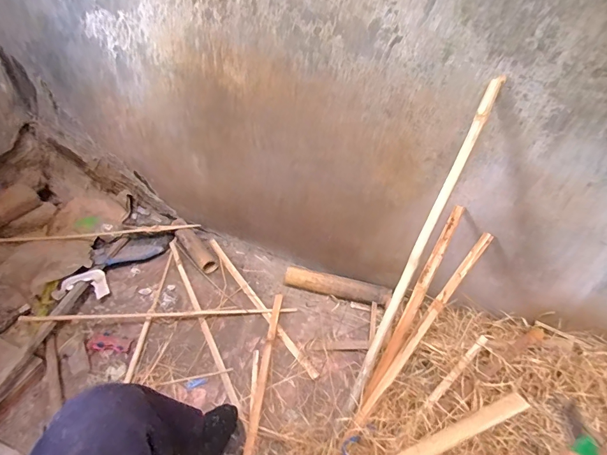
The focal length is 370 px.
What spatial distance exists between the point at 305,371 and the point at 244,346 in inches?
7.69

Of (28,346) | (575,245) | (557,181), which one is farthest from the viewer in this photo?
(28,346)

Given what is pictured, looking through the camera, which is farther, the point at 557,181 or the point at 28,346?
the point at 28,346

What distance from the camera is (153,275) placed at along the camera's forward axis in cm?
123.8

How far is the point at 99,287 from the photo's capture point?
115.6 cm

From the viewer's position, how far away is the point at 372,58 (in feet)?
2.369

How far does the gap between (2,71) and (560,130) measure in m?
1.543

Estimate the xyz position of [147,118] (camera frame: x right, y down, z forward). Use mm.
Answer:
(-455, -319, 1104)

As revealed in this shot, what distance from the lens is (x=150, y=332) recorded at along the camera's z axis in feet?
3.559

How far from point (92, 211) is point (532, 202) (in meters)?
1.482

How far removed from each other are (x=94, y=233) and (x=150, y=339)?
0.453m

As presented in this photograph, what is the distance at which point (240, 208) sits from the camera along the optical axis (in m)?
1.255

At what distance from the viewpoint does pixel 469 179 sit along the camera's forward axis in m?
0.814

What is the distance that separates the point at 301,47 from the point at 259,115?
0.707 ft

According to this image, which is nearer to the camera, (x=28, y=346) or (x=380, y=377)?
(x=380, y=377)

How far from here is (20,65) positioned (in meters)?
1.193

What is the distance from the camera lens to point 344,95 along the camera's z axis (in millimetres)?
797

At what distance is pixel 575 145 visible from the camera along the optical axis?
2.204 ft

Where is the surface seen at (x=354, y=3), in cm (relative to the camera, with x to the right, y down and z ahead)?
(9.5, -41.2, 67.2)

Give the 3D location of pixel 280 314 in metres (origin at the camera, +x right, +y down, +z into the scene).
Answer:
(-0.068, 0.265, 1.122)

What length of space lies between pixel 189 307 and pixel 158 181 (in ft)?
1.510

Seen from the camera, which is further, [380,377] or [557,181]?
[380,377]

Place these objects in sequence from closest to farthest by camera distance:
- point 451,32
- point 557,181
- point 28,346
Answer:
point 451,32 → point 557,181 → point 28,346
